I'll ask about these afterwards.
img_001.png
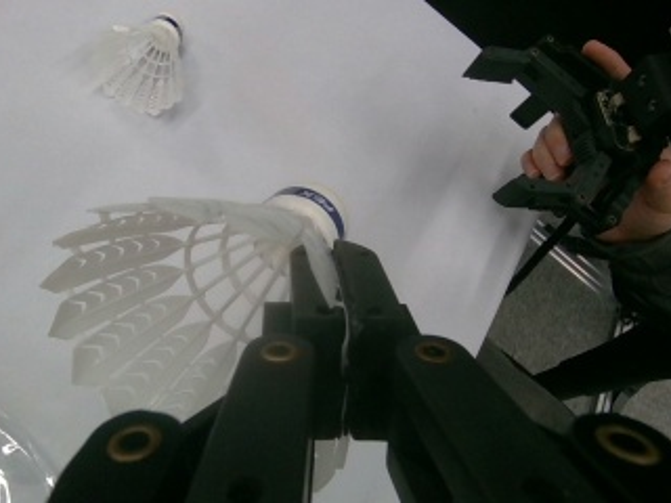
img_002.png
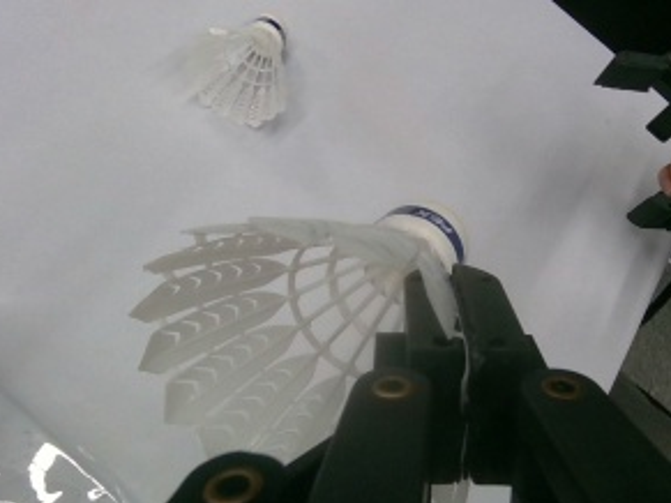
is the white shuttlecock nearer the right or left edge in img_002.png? Left.
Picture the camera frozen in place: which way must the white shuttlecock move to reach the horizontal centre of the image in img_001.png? Right.
